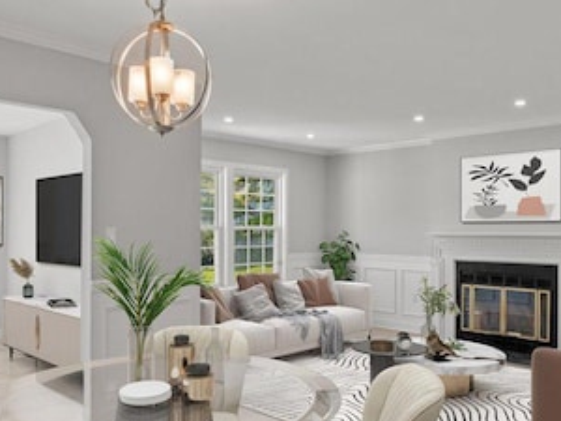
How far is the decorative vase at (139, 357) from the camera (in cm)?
211.9
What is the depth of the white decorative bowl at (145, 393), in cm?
197.5
